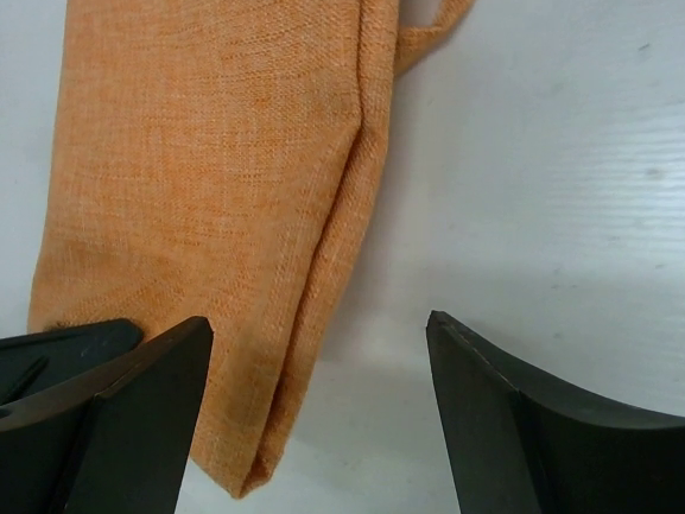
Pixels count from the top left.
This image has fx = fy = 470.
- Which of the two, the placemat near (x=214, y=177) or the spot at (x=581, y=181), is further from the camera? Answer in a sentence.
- Depth comparison of the placemat near (x=214, y=177) and the spot at (x=581, y=181): the farther is the placemat near (x=214, y=177).
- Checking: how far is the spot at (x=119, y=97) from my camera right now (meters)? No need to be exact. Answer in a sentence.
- The range from the camera to the spot at (x=119, y=97) is 0.23 meters.
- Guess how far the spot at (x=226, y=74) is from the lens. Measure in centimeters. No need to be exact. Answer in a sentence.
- The spot at (x=226, y=74) is at a depth of 20 centimeters.
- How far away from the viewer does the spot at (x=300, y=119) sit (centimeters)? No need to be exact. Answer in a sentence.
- The distance between the lens and the spot at (x=300, y=119) is 18 centimeters.
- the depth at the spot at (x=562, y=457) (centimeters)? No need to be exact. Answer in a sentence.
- From the lens, the spot at (x=562, y=457) is about 6 centimeters away.
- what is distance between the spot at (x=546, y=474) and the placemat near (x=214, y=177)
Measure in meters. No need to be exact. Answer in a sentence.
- The spot at (x=546, y=474) and the placemat near (x=214, y=177) sit about 0.18 meters from each other.
